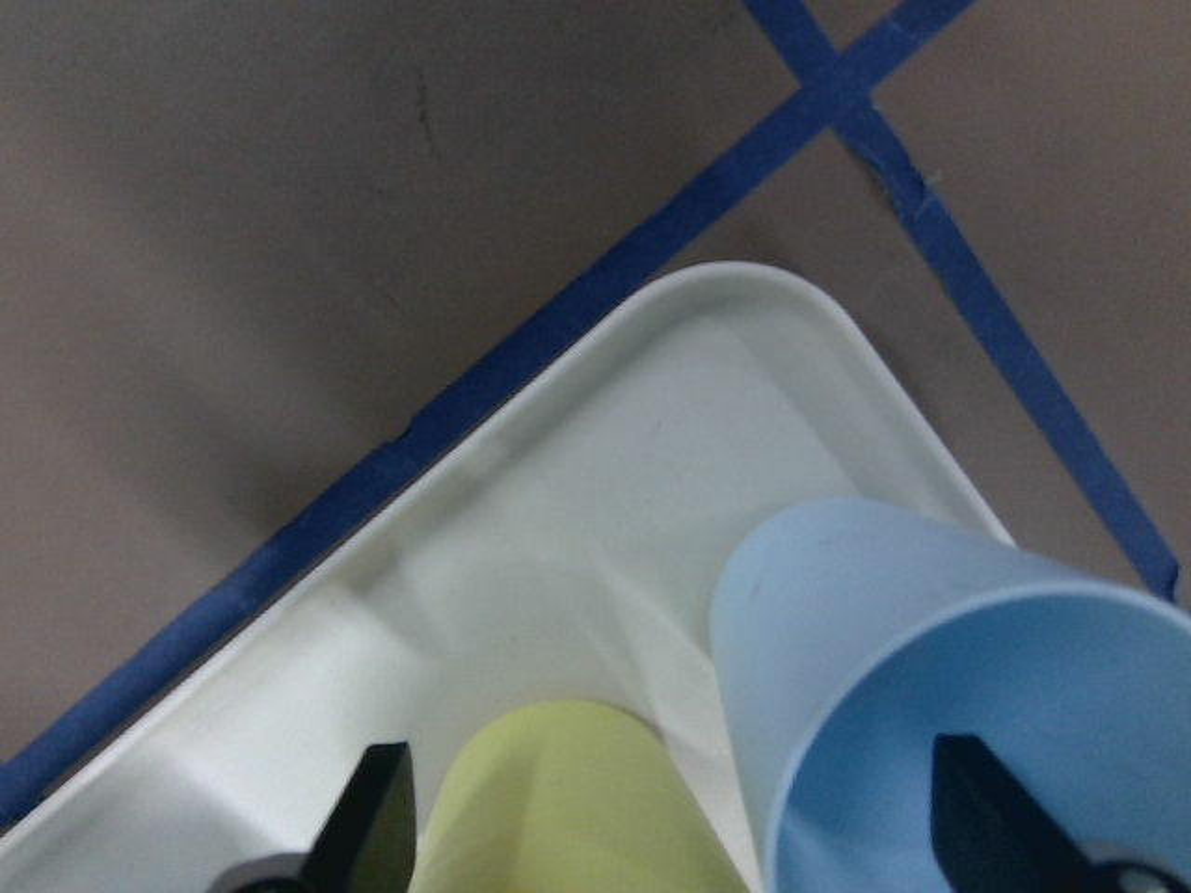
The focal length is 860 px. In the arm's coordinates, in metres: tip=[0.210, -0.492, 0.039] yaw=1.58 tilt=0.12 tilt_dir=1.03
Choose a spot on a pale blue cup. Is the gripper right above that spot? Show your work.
Pale blue cup: at (879, 627)
Spot straight below the gripper: (667, 759)
Error right in the image ≈ 0.025 m
Error up in the image ≈ 0.037 m
Image right, in the arm's axes = (cos(yaw), sin(yaw)) = (cos(1.58), sin(1.58)) = (-0.009, 1.000)
Image up, in the arm's axes = (-sin(yaw), cos(yaw)) = (-1.000, -0.009)
Move = error right · image right + error up · image up = 0.025 · (-0.009, 1.000) + 0.037 · (-1.000, -0.009) = (-0.037, 0.025) m
Goal = tip + move = (0.210, -0.492) + (-0.037, 0.025) = (0.173, -0.467) m
Distance to move = √((-0.037)² + 0.025²) = 0.045 m
Lined up (within 0.02 m)? 0.045 ≥ 0.02, so no
